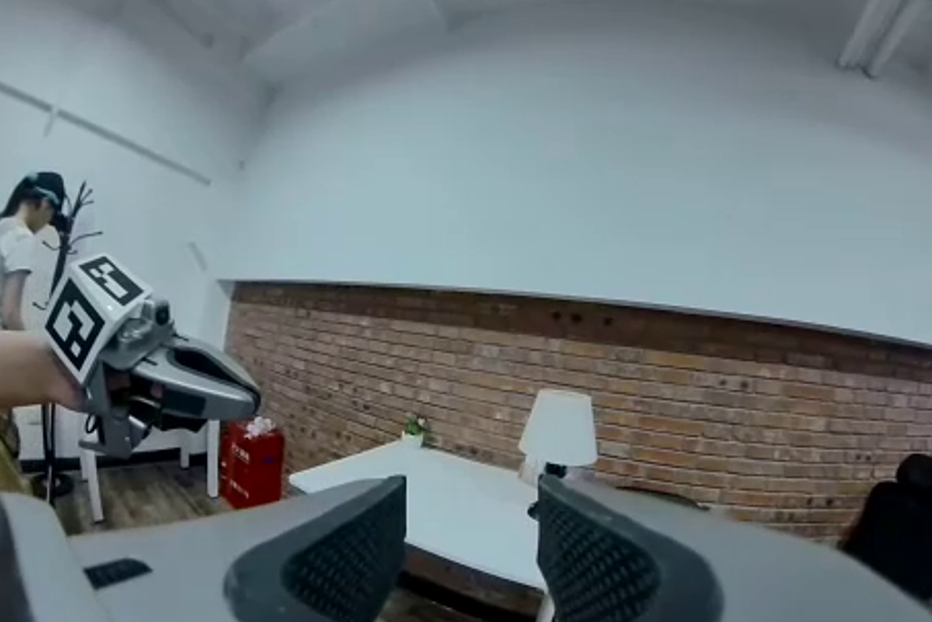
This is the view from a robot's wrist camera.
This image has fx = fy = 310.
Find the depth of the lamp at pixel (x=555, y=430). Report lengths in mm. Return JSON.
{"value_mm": 753}
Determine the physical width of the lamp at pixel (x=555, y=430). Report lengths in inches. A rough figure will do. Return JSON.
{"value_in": 8}
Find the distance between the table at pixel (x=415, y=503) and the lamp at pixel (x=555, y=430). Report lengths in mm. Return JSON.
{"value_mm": 440}
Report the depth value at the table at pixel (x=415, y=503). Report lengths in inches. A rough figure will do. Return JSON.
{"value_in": 31}
